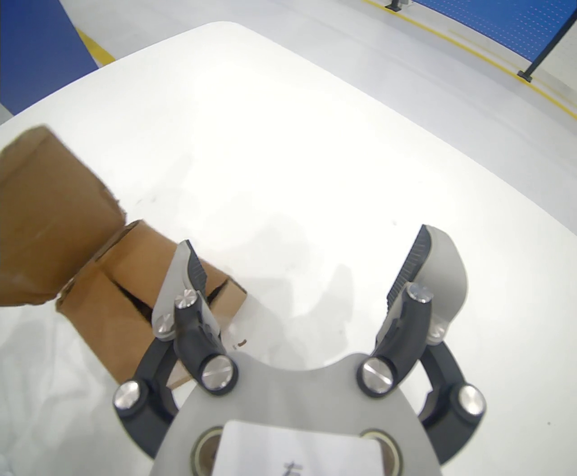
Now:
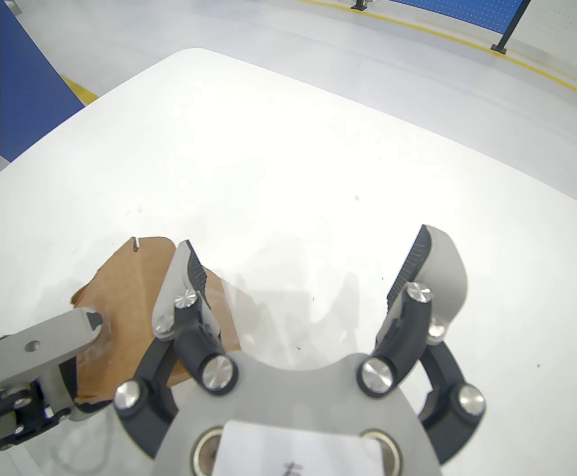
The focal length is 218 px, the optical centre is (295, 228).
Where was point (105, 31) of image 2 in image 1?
out of view
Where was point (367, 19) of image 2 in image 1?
[400, 21]
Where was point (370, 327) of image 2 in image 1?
hidden
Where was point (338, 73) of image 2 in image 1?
[363, 72]
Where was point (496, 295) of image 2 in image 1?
[517, 349]
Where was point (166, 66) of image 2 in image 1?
[194, 37]
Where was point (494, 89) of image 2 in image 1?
[514, 117]
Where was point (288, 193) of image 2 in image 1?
[318, 206]
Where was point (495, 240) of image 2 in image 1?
[523, 289]
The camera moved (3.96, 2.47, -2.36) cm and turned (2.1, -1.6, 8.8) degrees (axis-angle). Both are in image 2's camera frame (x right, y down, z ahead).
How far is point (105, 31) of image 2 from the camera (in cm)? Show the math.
Same point in image 1: out of view, so can't triangulate
Depth by eye ≈ 214.8 cm
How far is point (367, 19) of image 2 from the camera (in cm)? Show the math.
Same point in image 1: (400, 21)
Lens distortion: too large to triangulate
Depth by eye ≈ 215.7 cm
